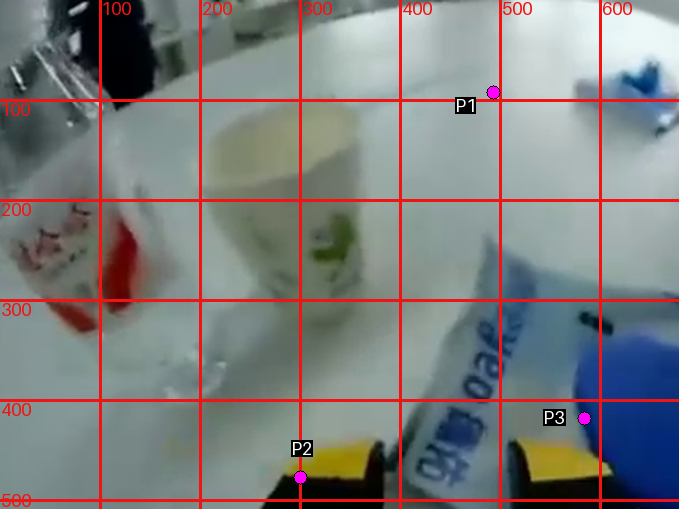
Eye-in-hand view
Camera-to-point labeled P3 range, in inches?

3.9

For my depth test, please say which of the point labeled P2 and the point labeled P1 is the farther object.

point labeled P1

